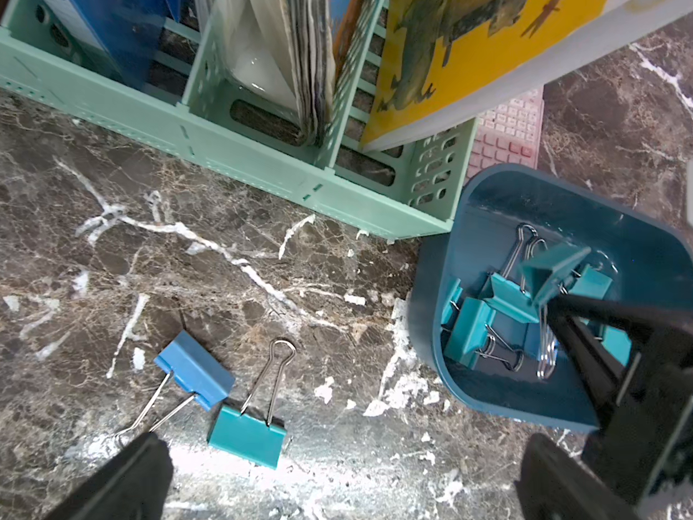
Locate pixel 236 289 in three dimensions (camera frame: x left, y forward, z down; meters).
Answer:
(0.082, 0.276, 0.020)

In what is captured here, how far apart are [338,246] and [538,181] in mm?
159

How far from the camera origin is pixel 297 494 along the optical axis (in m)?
0.289

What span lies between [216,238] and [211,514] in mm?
183

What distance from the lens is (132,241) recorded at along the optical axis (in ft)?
0.839

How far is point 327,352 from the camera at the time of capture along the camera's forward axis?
0.971 ft

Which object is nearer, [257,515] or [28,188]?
[28,188]

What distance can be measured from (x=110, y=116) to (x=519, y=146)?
31.8 cm

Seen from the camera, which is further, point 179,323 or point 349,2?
point 179,323

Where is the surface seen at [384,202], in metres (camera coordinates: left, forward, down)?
(-0.021, 0.216, -0.032)

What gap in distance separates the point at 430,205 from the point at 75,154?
9.56 inches

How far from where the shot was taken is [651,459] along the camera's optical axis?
0.150 m

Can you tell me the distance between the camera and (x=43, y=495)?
0.242 meters

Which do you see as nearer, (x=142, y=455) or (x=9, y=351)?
(x=142, y=455)

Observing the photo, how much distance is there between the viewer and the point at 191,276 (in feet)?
0.875

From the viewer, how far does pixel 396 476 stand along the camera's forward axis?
312 millimetres

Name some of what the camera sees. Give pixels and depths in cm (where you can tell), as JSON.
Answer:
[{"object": "teal binder clip", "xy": [554, 270]}, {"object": "blue clip", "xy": [195, 370], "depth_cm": 25.0}]

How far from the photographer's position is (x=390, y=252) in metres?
0.312
